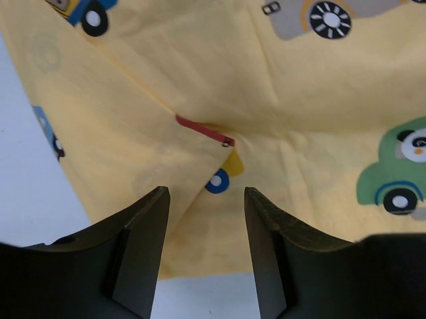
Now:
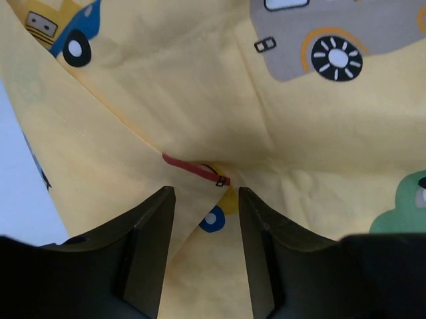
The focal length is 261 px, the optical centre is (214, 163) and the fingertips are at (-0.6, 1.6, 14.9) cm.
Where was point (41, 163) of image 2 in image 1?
[56, 132]
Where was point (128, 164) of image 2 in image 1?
[140, 129]
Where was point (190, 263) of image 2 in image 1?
[196, 222]
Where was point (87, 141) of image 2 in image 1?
[100, 109]
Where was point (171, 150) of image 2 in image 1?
[183, 110]
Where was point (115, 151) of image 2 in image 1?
[128, 117]
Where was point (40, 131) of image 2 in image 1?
[54, 99]
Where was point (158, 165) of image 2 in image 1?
[169, 128]
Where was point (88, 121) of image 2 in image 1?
[101, 89]
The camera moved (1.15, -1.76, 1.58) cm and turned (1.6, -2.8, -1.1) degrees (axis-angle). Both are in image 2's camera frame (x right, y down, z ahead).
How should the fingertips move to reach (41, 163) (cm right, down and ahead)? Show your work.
Same point in image 1: (56, 132)
Lens distortion: small
Without the rotation = (56, 132) rotated by (-1.6, 2.8, 1.1) degrees = (74, 137)
Disparity in x = 74 - 41 = 33 px
Pixels from centre = 74 - 214 = -140 px
Depth = (focal length × move right - pixels from centre × move ahead) / disparity = (261 × 1.15 - (-140) × 1.58) / 33 = (300.15 - (-221.2)) / 33 = 521.35 / 33 = 15.8 cm
Right of the camera = (x - centre x) × depth / focal length = (41 - 214) × 15.8 / 261 = -10.5 cm
Down from the camera = (y - centre y) × depth / focal length = (163 - 163) × 15.8 / 261 = 0.0 cm
From the fingertips = (right, down, depth) - fingertips = (-10.5, 0.0, 15.8) - (-0.6, 1.6, 14.9) = (-9.9, -1.6, 0.9) cm
Between the fingers? no
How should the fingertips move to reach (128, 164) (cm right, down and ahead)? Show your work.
Same point in image 1: (140, 129)
Lens distortion: small
Without the rotation = (140, 129) rotated by (-1.6, 2.8, 1.1) degrees = (154, 135)
Disparity in y = 135 - 164 = -29 px
Pixels from centre = 135 - 163 = -28 px
Depth = (focal length × move down - pixels from centre × move ahead) / disparity = (261 × (-1.76) - (-28) × 1.58) / (-29) = (-459.36 - (-44.24)) / (-29) = -415.12 / (-29) = 14.3 cm
Right of the camera = (x - centre x) × depth / focal length = (128 - 214) × 14.3 / 261 = -4.7 cm
Down from the camera = (y - centre y) × depth / focal length = (164 - 163) × 14.3 / 261 = 0.1 cm
From the fingertips = (right, down, depth) - fingertips = (-4.7, 0.1, 14.3) - (-0.6, 1.6, 14.9) = (-4.1, -1.5, -0.6) cm
Between the fingers? maybe
